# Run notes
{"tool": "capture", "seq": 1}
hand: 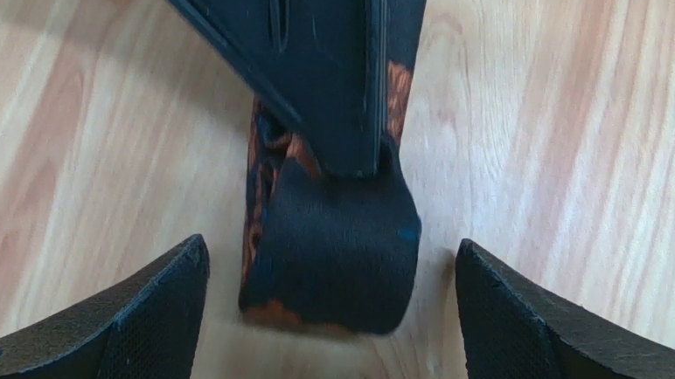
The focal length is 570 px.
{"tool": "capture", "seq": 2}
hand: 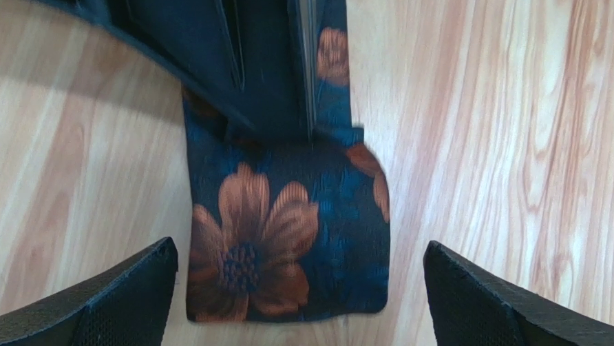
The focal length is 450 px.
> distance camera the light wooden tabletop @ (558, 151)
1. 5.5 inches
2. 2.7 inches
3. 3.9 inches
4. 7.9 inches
4
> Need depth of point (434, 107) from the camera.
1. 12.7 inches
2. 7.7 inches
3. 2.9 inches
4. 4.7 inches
2
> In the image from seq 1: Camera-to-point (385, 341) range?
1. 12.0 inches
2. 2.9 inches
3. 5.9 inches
3
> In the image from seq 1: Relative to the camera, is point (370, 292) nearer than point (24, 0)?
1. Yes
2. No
1
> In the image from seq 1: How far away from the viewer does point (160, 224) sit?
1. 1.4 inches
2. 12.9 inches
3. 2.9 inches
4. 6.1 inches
4
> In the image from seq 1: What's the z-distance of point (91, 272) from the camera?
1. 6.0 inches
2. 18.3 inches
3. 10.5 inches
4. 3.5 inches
1
